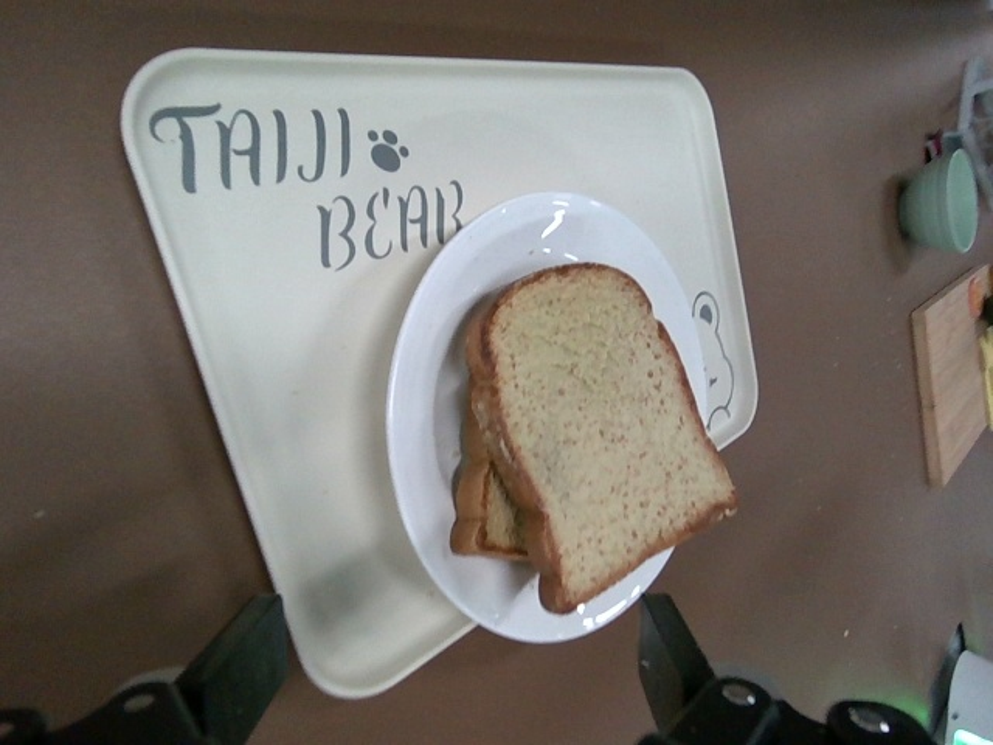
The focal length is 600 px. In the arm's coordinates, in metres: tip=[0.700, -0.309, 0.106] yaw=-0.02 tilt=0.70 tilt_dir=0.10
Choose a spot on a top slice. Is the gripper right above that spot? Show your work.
Top slice: at (601, 449)
Spot straight below the gripper: (309, 530)
Offset right in the picture ≈ 0.109 m
Offset up in the picture ≈ 0.029 m
Picture right, in the arm's axes = (cos(yaw), sin(yaw)) = (cos(-0.02), sin(-0.02)) = (1.000, -0.020)
Picture up, in the arm's axes = (-sin(yaw), cos(yaw)) = (0.020, 1.000)
Move = offset right * picture right + offset up * picture up = 0.109 * (1.000, -0.020) + 0.029 * (0.020, 1.000) = (0.110, 0.027) m
Target = tip + move = (0.700, -0.309) + (0.110, 0.027) = (0.810, -0.282) m
Length of the move = sqrt(0.110^2 + 0.027^2) = 0.113 m
Lined up (within 0.02 m)? 0.113 >= 0.02, so no
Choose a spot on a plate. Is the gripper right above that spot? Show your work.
Plate: at (536, 232)
Spot straight below the gripper: (309, 530)
Offset right in the picture ≈ 0.116 m
Offset up in the picture ≈ 0.136 m
Picture right, in the arm's axes = (cos(yaw), sin(yaw)) = (cos(-0.02), sin(-0.02)) = (1.000, -0.020)
Picture up, in the arm's axes = (-sin(yaw), cos(yaw)) = (0.020, 1.000)
Move = offset right * picture right + offset up * picture up = 0.116 * (1.000, -0.020) + 0.136 * (0.020, 1.000) = (0.119, 0.134) m
Target = tip + move = (0.700, -0.309) + (0.119, 0.134) = (0.819, -0.175) m
Length of the move = sqrt(0.119^2 + 0.134^2) = 0.179 m
Lined up (within 0.02 m)? 0.179 >= 0.02, so no
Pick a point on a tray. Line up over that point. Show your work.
Tray: at (304, 179)
Spot straight below the gripper: (309, 530)
Offset right in the picture ≈ 0.003 m
Offset up in the picture ≈ 0.146 m
Picture right, in the arm's axes = (cos(yaw), sin(yaw)) = (cos(-0.02), sin(-0.02)) = (1.000, -0.020)
Picture up, in the arm's axes = (-sin(yaw), cos(yaw)) = (0.020, 1.000)
Move = offset right * picture right + offset up * picture up = 0.003 * (1.000, -0.020) + 0.146 * (0.020, 1.000) = (0.006, 0.146) m
Target = tip + move = (0.700, -0.309) + (0.006, 0.146) = (0.706, -0.163) m
Length of the move = sqrt(0.006^2 + 0.146^2) = 0.146 m
Lined up already (within 0.02 m)? 0.146 >= 0.02, so no
